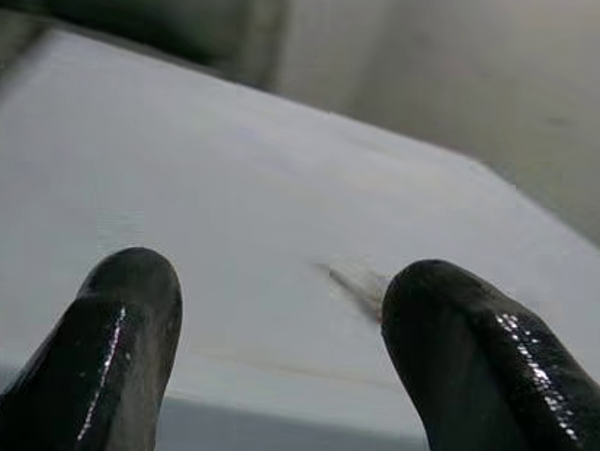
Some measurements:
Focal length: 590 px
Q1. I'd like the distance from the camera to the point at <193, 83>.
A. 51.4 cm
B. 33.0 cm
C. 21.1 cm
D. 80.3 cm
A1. D

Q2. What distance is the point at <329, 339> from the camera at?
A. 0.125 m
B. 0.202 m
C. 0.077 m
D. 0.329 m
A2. D

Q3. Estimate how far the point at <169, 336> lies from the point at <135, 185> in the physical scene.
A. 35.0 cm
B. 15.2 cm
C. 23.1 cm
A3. A

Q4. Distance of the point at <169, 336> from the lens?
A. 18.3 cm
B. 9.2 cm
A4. B

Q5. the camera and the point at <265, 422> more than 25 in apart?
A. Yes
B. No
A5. B

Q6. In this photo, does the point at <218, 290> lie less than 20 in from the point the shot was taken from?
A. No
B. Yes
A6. B

